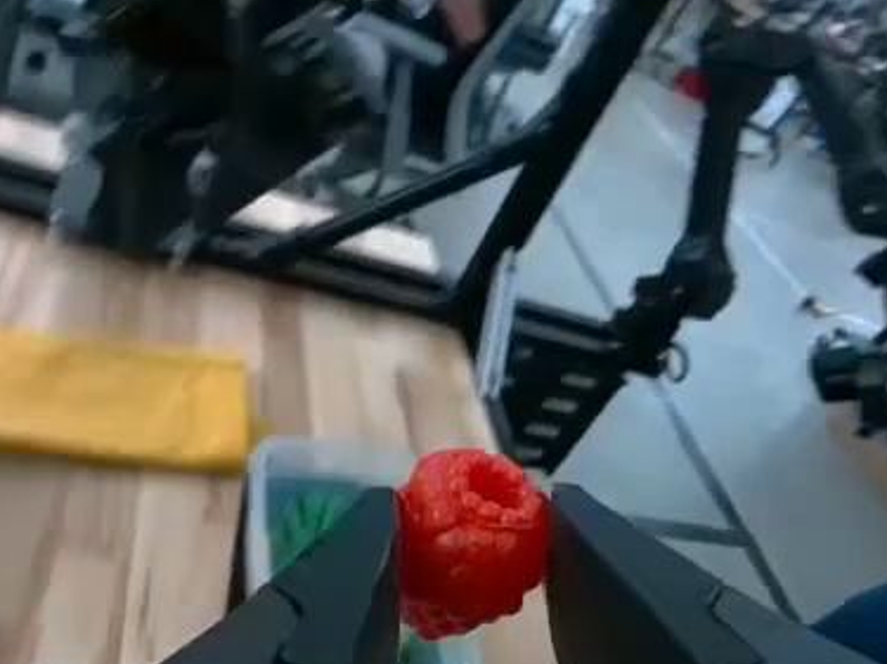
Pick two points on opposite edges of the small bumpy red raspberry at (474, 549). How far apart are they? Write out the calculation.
Real size ~ 2.3 cm
Edge pixels: (470, 449), (477, 624)
Size in the image = sqrt((477 - 470)**2 + (624 - 449)**2) = 175 px
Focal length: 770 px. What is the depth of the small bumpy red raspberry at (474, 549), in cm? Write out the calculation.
Distance from the camera = focal length * real size / size in the image = 770 * 2.3 / 175 = 10.1 cm
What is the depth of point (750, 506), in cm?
250.0
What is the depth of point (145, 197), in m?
0.689
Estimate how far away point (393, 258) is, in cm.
89.7
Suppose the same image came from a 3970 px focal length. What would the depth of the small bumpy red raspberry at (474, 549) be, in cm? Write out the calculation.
Distance from the camera = focal length * real size / size in the image = 3970 * 2.3 / 175 = 52.2 cm
